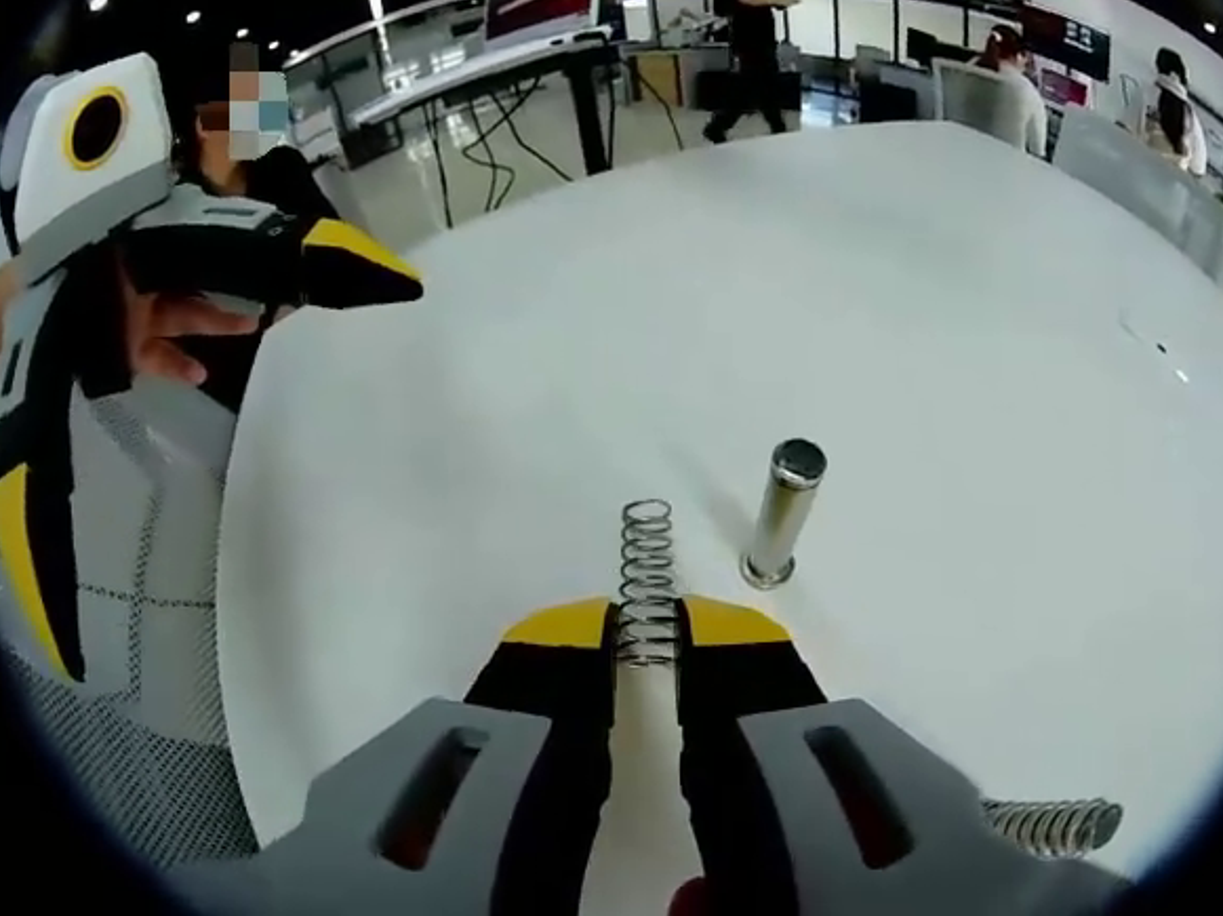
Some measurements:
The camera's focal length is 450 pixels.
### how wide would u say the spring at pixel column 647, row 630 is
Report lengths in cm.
1.6 centimeters

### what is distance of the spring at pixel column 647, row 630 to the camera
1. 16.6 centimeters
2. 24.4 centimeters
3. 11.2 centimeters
3

